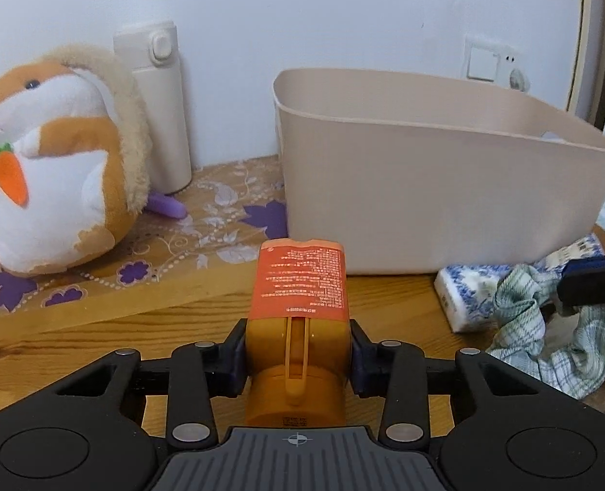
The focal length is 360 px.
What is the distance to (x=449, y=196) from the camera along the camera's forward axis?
21.4cm

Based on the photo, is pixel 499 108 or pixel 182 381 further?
pixel 499 108

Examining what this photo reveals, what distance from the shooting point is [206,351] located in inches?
3.90

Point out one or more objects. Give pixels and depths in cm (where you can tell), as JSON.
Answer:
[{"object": "plush hamster", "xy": [56, 175], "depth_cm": 20.4}, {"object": "beige container", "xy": [434, 185], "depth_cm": 20.8}, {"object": "checked cloth", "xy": [526, 312]}, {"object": "cream flask", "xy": [163, 108], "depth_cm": 32.3}, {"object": "blue-patterned tissue pack", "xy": [469, 297], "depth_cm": 22.6}, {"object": "floral cloth", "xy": [212, 223], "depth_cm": 32.8}]

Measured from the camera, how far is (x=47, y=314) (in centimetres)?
22.5

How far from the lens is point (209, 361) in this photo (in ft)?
0.329

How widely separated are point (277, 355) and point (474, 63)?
580 mm

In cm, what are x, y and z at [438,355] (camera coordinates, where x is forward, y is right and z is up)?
(21.1, 8.6, -6.9)

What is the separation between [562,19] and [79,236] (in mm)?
880

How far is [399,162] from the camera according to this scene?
0.199 meters

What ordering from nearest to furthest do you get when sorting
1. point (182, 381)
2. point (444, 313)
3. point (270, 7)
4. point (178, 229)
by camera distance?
point (182, 381) → point (444, 313) → point (178, 229) → point (270, 7)

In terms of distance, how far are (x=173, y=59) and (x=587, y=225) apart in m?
0.413

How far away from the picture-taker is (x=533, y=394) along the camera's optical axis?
0.217 ft

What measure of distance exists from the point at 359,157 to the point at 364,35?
321mm

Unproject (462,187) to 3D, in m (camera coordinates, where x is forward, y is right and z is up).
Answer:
(0.209, 0.099, 0.036)

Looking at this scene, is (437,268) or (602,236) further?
(602,236)

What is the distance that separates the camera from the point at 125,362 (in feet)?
0.279

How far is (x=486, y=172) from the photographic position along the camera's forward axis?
20.1cm
